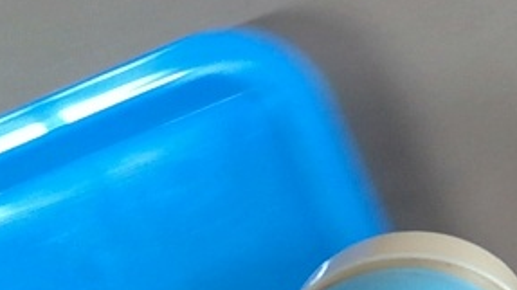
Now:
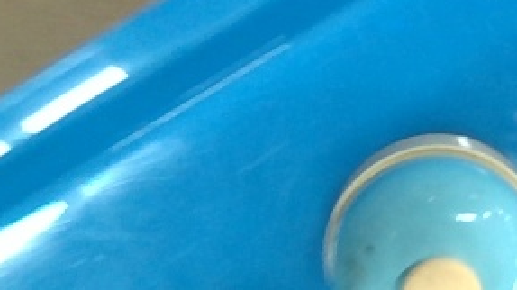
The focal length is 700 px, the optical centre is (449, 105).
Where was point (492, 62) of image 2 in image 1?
[223, 197]
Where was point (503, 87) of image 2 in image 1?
[230, 217]
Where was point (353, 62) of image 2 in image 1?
[121, 180]
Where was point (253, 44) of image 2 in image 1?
[38, 162]
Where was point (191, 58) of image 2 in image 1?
out of view
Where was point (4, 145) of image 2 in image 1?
out of view
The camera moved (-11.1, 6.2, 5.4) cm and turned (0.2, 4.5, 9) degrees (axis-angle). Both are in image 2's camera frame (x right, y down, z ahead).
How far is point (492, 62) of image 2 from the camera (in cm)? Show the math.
Match in image 1: (223, 197)
Lens distortion: small
Without the rotation = (223, 197) rotated by (-0.2, -4.5, -9) degrees = (179, 242)
Parallax in x = 179 - 492 = -313 px
Pixels from centre = 179 - 449 = -270 px
Depth = (focal length * move right - pixels from centre * move ahead) / parallax = (700 * (-11.1) - (-270) * 5.4) / (-313) = (-7770 - (-1458)) / (-313) = -6312 / (-313) = 20.2 cm
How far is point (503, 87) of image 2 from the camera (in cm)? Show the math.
Match in image 1: (230, 217)
Lens distortion: small
Without the rotation = (230, 217) rotated by (-0.2, -4.5, -9) degrees = (189, 261)
Parallax in x = 189 - 503 = -314 px
Pixels from centre = 189 - 449 = -260 px
Depth = (focal length * move right - pixels from centre * move ahead) / parallax = (700 * (-11.1) - (-260) * 5.4) / (-314) = (-7770 - (-1404)) / (-314) = -6366 / (-314) = 20.3 cm
